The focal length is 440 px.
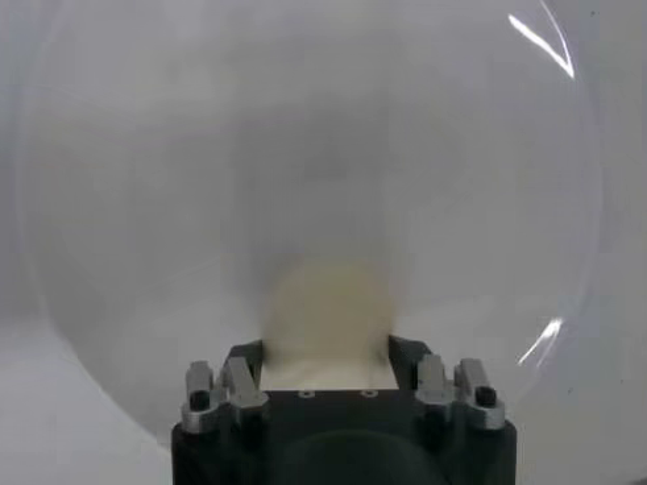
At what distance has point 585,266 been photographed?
26.6 centimetres

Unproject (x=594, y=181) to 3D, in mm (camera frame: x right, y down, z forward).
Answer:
(160, -36, 261)

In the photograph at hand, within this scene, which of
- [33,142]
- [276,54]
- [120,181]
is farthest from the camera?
[276,54]

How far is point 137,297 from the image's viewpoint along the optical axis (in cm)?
21.5

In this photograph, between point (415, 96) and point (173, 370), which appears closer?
point (173, 370)

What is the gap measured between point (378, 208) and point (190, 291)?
115 millimetres

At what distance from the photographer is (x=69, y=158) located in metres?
0.197

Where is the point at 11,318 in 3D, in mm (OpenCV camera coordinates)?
(-159, 39, 213)

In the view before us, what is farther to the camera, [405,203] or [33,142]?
[405,203]

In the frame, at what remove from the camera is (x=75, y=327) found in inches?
7.78

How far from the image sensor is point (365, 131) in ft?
0.814

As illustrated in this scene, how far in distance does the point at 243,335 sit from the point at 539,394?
0.205m

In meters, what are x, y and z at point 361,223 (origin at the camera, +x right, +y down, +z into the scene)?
(0.022, -0.011, 0.251)

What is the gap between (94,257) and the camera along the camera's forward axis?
204 mm

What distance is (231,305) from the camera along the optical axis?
0.767 ft

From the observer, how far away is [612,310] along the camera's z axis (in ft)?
0.998

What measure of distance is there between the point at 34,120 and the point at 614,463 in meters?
0.421

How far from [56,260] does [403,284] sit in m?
0.183

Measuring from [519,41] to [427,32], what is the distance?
0.171ft

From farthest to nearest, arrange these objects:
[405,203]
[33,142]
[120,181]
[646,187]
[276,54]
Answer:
[646,187] > [405,203] > [276,54] > [120,181] > [33,142]

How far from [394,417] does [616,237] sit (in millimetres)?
236

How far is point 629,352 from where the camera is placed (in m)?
0.311

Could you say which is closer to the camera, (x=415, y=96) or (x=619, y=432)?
(x=415, y=96)
